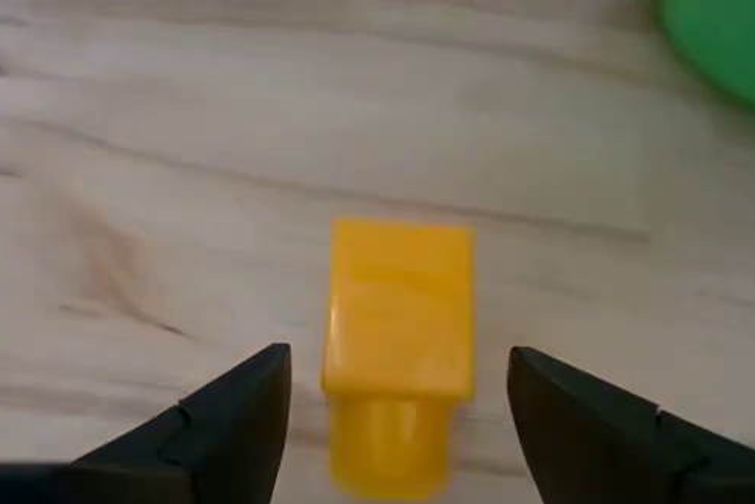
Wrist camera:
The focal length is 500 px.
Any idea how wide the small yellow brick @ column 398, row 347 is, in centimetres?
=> 3.2 centimetres
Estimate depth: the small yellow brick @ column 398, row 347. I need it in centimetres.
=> 10.7 centimetres
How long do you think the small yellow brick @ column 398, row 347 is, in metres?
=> 0.061 metres
